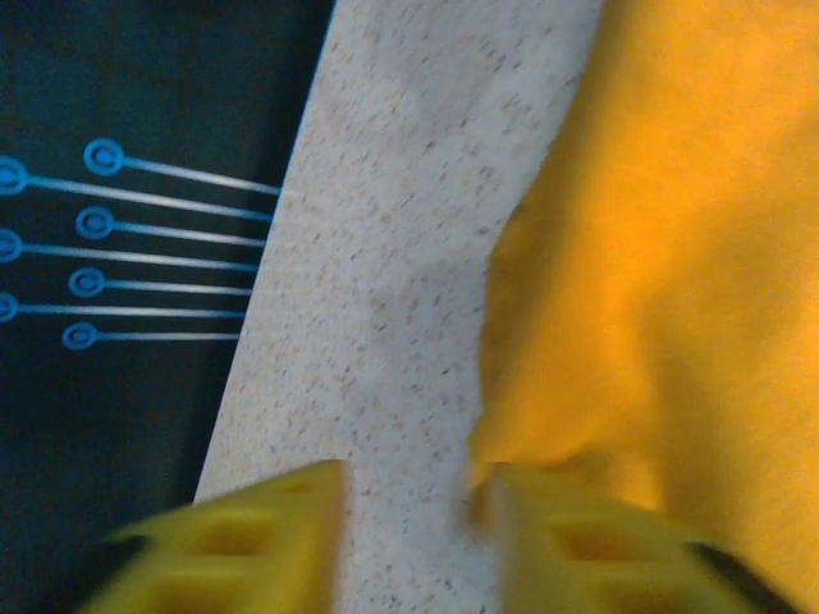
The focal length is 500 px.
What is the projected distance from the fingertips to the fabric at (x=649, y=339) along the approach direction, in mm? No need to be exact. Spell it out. forty-two millimetres
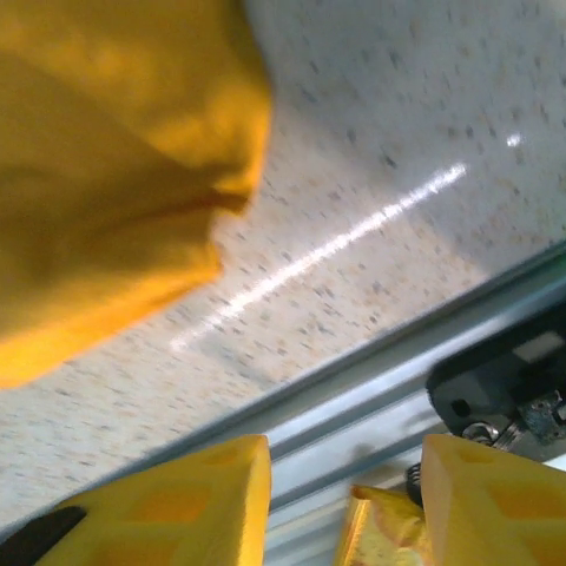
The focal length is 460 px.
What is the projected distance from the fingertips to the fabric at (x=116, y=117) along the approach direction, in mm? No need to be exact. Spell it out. seventy-five millimetres
